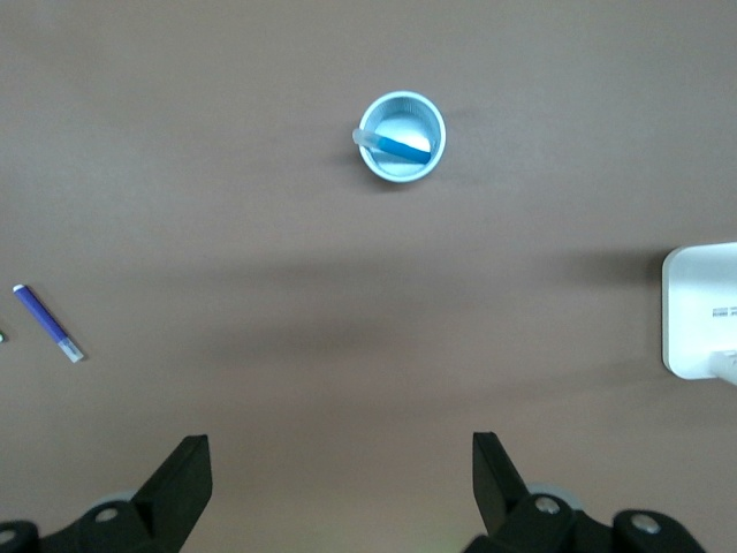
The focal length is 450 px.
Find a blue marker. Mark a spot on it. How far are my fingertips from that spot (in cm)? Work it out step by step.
Where the fingertips would meet: pixel (341, 440), depth ~ 16.4 cm
Blue marker: pixel (21, 290), depth ~ 61.7 cm
Forward = object depth - fingertip depth = 61.7 - 16.4 = 45.3 cm
Right of the fingertips ~ -47.8 cm
Down from the fingertips ~ -4.2 cm
Total distance = sqrt(forward**2 + right**2 + down**2) = sqrt(45.3**2 + (-47.8)**2 + (-4.2)**2) = 66.0 cm
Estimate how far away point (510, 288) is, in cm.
57.2
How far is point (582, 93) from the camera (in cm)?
52.2
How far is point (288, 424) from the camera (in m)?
0.633
